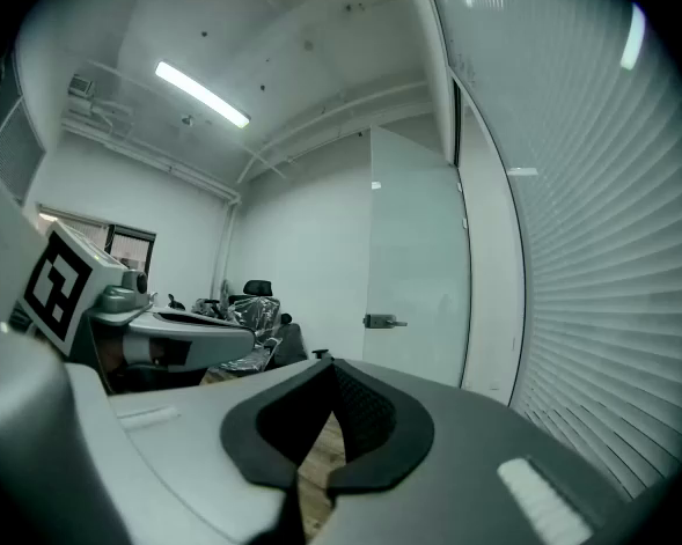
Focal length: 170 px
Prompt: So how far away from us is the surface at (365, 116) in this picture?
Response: It's roughly 1.57m from the lens.

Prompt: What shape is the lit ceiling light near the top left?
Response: It is a long, narrow bar.

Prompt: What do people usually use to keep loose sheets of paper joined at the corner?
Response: A staple or paper clip

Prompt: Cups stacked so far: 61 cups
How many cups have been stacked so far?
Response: So far, 61 cups have been stacked.

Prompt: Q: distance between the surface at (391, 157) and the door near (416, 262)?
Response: Just about 0.66m.

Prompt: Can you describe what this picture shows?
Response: It is a wide-angle view of a white-walled office room with a glass door, slatted blinds on the right, a chair in the background and grey gripper parts up close.

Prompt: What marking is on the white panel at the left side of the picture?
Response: It has a black and white blocky square marker on it.

